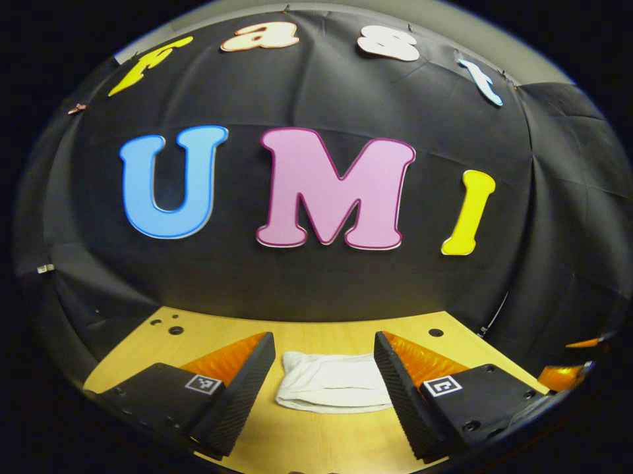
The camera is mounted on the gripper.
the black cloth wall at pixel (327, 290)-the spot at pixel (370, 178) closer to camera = The spot at pixel (370, 178)
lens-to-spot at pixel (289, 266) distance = 524 mm
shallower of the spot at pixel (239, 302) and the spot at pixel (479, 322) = The spot at pixel (239, 302)
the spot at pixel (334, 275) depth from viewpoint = 543 mm
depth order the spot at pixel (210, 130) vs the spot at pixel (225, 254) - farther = The spot at pixel (225, 254)
